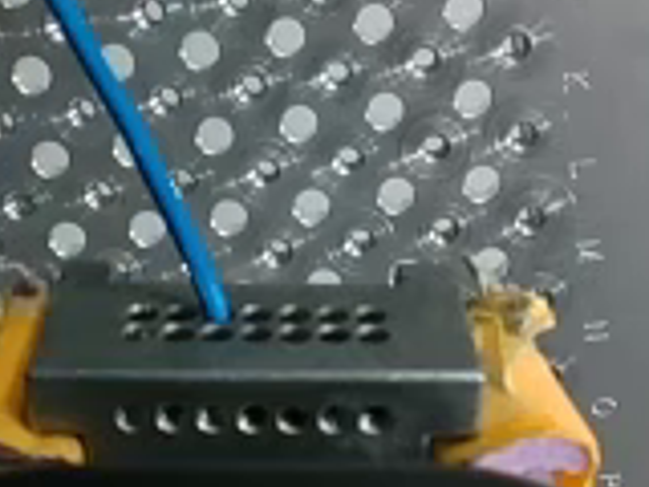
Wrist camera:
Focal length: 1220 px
Between the dark grey rectangular multi-hole connector @ (245,411) and the spot at (233,273), the more distant from the lens is the spot at (233,273).
Between the spot at (131,30) and the spot at (156,383), the more distant from the lens is the spot at (131,30).
The spot at (582,6) lies at a distance from the dark grey rectangular multi-hole connector @ (245,411) of about 213mm.
The spot at (233,273) lies at a distance from the spot at (618,196) of about 101mm.
Judging by eye, the spot at (500,192) is 317mm from the camera.
The camera sees the spot at (582,6) at a depth of 303mm.
A straight line from the spot at (500,192) to the spot at (602,342) would be 50mm long.
